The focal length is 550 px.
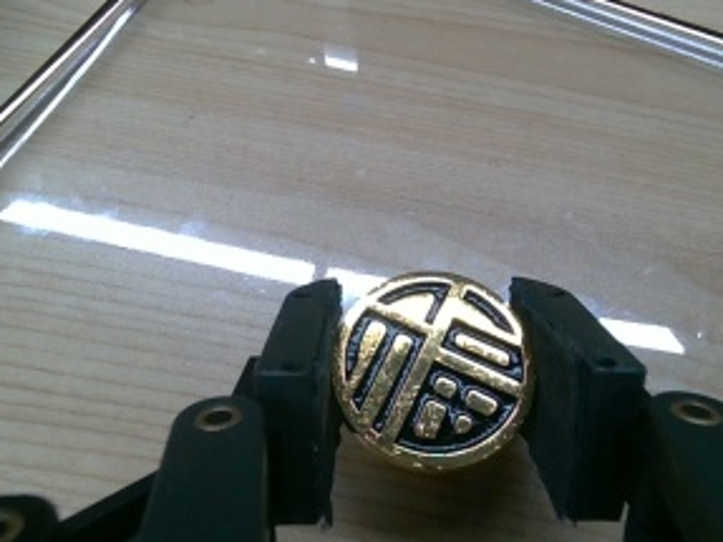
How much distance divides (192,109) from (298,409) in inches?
4.11

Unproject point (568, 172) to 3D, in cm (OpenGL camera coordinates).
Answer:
(5.2, 2.5, -13.7)

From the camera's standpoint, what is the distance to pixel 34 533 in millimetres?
54

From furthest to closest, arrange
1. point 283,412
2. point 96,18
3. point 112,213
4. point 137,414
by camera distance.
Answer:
point 96,18 > point 112,213 > point 137,414 > point 283,412

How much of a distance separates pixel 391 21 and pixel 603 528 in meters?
0.140

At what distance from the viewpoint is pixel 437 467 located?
78 mm

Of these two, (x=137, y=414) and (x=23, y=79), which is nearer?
(x=137, y=414)

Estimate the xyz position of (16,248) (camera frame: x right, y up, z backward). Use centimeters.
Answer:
(-8.1, 0.5, -13.1)

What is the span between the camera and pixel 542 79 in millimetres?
149

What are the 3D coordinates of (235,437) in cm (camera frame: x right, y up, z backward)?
(-1.5, -1.9, -6.3)

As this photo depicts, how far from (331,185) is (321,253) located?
0.062 ft

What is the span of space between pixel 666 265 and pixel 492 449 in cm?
7.6

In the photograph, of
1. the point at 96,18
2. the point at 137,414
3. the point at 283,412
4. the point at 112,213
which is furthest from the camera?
the point at 96,18

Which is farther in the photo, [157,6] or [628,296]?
[157,6]

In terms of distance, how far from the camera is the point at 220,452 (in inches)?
2.40

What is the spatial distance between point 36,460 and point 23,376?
0.018 meters

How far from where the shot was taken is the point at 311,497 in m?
0.071

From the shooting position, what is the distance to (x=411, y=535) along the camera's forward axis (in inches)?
4.06

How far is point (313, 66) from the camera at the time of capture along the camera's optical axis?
153 mm

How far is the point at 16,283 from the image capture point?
12.7cm

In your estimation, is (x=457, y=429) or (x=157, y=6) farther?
(x=157, y=6)

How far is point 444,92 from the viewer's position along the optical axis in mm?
148

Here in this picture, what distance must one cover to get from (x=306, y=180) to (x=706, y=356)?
100 mm
